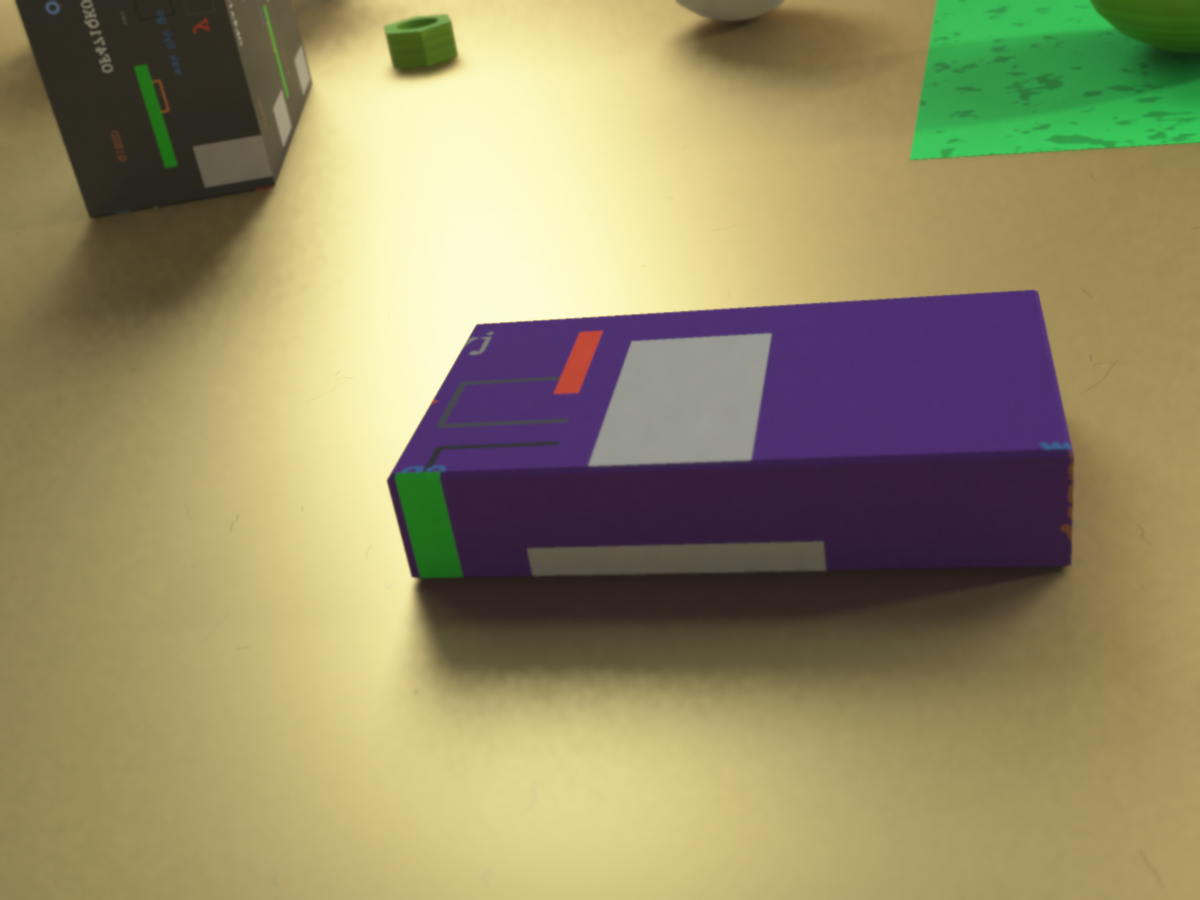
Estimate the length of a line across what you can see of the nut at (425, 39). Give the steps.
Physical span ≈ 2.6 cm
Endpoints: (388, 48), (453, 34)
Span in the image = √((453 - 388)² + (48 - 34)²) = 66 px
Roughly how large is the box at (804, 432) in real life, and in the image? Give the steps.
Physical span ≈ 10.3 cm
Endpoints: (409, 440), (1067, 428)
Span in the image = √((1067 - 409)² + (440 - 428)²) = 658 px
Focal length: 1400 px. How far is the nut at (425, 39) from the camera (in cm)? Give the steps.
Depth = focal length × physical span / span in the image = 1400 × 2.6 / 66 = 55.2 cm
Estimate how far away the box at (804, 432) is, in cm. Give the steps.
Depth = focal length × physical span / span in the image = 1400 × 10.3 / 658 = 21.9 cm
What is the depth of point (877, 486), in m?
0.207
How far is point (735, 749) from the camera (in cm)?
18.5
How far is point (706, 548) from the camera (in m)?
0.218
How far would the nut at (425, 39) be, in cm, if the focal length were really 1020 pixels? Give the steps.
Depth = focal length × physical span / span in the image = 1020 × 2.6 / 66 = 40.2 cm
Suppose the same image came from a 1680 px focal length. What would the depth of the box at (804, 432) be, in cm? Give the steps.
Depth = focal length × physical span / span in the image = 1680 × 10.3 / 658 = 26.3 cm
